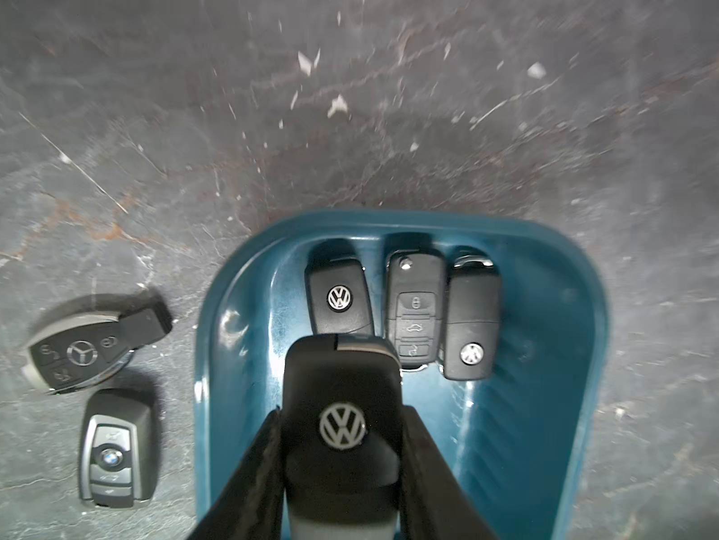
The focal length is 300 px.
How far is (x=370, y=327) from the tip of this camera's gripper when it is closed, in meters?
0.072

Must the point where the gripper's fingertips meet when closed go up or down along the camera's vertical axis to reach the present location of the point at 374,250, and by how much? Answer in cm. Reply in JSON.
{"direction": "up", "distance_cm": 5.8}

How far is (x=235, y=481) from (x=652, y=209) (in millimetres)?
265

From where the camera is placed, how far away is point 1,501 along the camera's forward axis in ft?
0.566

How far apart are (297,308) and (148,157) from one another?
107 millimetres

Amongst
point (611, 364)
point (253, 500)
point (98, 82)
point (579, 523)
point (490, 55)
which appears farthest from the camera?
point (579, 523)

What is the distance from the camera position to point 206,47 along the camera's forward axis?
0.456 feet

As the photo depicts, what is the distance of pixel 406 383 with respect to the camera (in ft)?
0.643

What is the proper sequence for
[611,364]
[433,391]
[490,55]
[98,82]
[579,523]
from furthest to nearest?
[579,523], [611,364], [433,391], [490,55], [98,82]

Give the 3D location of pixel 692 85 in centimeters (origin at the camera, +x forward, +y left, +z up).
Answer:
(18.8, -19.7, 10.3)

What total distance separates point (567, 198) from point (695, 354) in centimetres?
15.7

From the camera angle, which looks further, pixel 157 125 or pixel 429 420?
pixel 429 420

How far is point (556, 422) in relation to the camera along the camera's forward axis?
0.494 feet

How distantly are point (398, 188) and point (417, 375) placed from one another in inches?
4.29

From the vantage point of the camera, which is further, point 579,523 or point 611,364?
point 579,523

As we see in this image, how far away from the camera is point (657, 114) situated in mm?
188

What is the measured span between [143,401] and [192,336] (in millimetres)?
40

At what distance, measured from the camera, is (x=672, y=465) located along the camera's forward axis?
0.843 feet

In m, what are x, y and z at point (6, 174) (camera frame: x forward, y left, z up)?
(0.136, 0.174, 0.044)

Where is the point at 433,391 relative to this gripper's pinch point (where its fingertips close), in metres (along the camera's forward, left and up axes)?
(0.104, -0.053, -0.026)

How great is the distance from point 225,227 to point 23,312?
11.6 cm

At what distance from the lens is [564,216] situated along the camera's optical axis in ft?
0.633

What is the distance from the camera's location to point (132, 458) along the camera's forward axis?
16.2 centimetres

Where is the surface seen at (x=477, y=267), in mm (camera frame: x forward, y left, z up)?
(169, -64, 2)

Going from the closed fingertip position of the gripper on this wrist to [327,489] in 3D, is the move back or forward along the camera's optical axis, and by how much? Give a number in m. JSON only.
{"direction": "back", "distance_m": 0.022}

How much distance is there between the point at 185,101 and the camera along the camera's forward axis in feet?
0.468

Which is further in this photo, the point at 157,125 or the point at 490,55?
the point at 490,55
